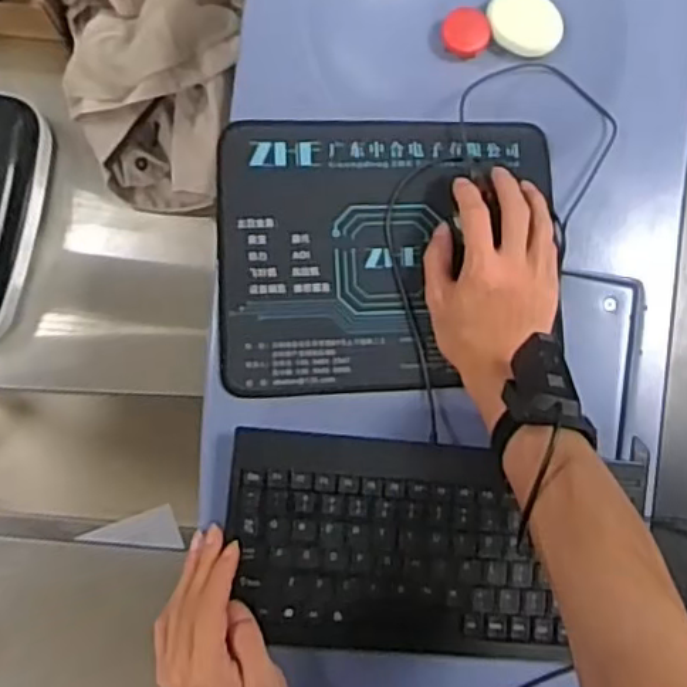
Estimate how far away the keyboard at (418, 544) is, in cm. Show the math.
Opposite edges: (226, 533), (532, 552)
Actual size ≈ 21.8 cm
Apparent size = √((532 − 226)² + (552 − 533)²) = 307 px
Focal length ≈ 820 px
Distance = focal length × actual size ÷ apparent size = 820 × 21.8 ÷ 307 = 58.2 cm
